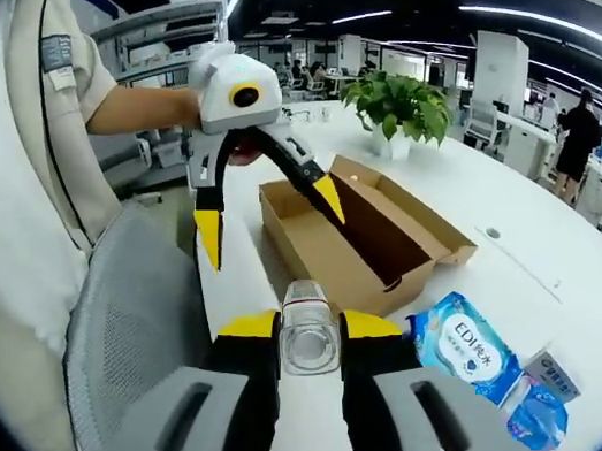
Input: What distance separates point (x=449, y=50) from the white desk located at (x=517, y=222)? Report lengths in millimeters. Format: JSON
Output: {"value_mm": 6268}
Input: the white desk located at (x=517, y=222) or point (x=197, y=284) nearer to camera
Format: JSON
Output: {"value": "point (x=197, y=284)"}
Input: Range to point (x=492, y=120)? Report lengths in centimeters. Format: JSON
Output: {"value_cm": 217.8}
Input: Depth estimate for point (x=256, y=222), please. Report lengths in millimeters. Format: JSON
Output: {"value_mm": 505}
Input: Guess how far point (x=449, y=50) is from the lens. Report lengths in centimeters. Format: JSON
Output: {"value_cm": 391.9}
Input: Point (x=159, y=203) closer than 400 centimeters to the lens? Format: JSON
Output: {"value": true}
